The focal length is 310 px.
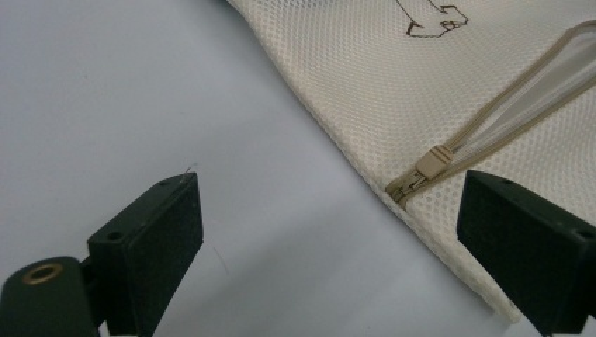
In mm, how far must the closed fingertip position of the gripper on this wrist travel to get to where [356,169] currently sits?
55

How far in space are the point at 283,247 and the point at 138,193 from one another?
0.079m

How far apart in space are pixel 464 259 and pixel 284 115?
119mm

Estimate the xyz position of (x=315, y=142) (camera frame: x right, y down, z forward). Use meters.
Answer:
(0.010, -0.015, 0.173)

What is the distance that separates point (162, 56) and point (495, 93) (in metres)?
0.213

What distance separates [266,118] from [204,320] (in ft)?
0.360

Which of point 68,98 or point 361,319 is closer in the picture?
point 361,319

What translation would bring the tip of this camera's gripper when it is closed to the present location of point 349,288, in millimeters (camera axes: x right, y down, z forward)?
(13, 45, 19)

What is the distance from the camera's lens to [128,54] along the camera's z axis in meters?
0.211

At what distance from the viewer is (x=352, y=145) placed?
0.554ft

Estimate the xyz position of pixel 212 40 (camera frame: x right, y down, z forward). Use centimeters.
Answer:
(-6.2, -9.3, 21.9)

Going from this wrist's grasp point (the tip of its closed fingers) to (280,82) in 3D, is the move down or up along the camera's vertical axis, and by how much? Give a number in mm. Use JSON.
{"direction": "up", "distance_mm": 63}

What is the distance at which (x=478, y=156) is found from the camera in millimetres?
149

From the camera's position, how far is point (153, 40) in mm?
219

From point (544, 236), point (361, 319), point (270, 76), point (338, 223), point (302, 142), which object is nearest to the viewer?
point (544, 236)

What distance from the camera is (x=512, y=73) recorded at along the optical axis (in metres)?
0.182

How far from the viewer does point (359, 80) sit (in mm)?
195

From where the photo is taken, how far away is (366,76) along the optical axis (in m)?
0.197

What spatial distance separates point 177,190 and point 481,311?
0.133m

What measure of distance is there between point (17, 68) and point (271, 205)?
0.200 metres

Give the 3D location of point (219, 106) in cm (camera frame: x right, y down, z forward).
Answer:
(-4.8, -3.8, 18.5)

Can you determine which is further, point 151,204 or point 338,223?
point 338,223

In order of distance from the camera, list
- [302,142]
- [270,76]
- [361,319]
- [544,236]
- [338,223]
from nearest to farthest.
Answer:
1. [544,236]
2. [361,319]
3. [338,223]
4. [302,142]
5. [270,76]

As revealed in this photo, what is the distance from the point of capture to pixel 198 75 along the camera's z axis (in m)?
0.199

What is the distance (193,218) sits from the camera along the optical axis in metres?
0.088

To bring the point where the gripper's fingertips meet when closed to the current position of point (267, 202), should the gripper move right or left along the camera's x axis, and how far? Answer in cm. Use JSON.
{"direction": "left", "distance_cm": 2.5}

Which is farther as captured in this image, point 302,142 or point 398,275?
point 302,142
